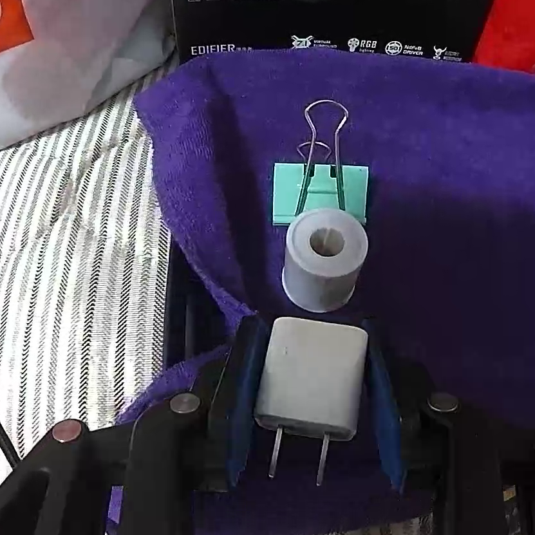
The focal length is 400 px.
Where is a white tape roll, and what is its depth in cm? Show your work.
Location: (326, 243)
Opposite edges: (285, 256), (361, 264)
Size in pixels = sqrt((361 - 285)^2 + (264 - 256)^2) = 76 px
Actual size: about 2.6 cm
Depth = focal length * actual size / size in pixels = 400 * 2.6 / 76 = 13.7 cm
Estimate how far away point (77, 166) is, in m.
0.192
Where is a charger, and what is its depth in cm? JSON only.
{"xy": [309, 394], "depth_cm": 9.3}
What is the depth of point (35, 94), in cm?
16.6
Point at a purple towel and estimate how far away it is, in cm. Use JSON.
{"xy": [509, 272], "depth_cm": 17.1}
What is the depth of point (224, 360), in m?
0.094
